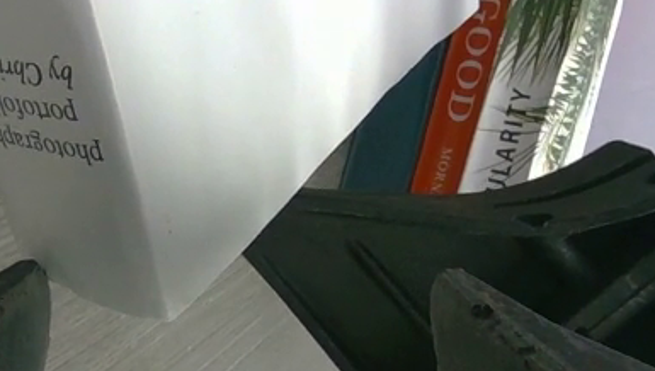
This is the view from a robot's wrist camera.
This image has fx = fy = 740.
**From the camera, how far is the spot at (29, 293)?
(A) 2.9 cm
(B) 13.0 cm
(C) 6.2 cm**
(B)

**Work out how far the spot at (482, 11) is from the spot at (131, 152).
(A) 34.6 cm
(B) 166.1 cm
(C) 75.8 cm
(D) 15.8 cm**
(A)

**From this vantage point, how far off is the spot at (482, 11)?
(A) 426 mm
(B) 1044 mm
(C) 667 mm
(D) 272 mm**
(A)

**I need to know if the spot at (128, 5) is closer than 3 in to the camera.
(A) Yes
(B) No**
(B)

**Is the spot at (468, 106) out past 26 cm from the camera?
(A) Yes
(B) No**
(A)

